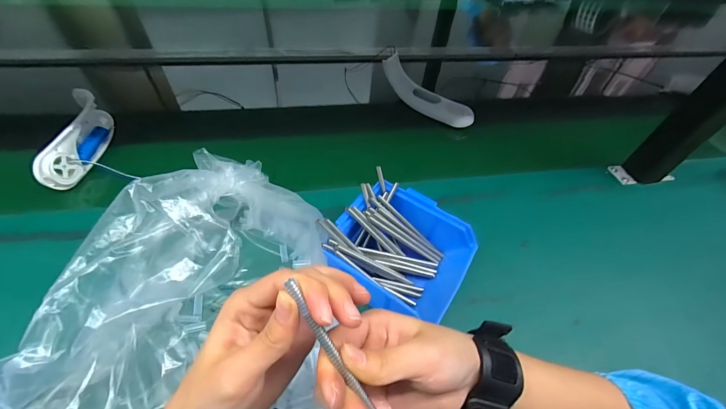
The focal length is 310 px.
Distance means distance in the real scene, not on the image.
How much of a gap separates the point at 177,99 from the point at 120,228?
1.643 metres

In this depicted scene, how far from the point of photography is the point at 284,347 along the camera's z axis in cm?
15.9

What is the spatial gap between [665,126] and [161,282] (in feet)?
2.180

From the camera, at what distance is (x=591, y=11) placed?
130.1 centimetres

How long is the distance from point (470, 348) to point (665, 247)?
70.4 centimetres

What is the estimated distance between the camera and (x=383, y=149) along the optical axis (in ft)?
4.446

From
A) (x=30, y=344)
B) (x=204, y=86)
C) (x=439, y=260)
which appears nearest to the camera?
(x=30, y=344)

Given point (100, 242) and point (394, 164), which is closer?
point (100, 242)

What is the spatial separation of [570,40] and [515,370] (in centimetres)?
172.0

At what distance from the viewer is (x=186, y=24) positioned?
4.601 ft

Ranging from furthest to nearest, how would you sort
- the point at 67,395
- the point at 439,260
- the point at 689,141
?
the point at 689,141, the point at 439,260, the point at 67,395

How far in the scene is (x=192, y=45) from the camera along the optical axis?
1455 millimetres

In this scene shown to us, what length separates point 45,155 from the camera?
15.57 inches

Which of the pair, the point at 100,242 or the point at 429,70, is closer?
the point at 100,242

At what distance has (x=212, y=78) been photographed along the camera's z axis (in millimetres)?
1610

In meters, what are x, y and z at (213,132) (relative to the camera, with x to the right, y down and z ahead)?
(-0.801, -0.385, 1.654)

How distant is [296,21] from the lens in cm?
140.5

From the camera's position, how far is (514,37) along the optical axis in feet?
5.327

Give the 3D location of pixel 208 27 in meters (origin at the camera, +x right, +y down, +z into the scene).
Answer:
(-0.720, -0.826, 1.443)

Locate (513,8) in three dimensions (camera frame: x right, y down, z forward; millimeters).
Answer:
(507, -659, 1041)

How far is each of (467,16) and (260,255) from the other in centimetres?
198.2

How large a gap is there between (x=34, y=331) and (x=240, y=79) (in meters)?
1.697

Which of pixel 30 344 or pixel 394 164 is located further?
pixel 394 164
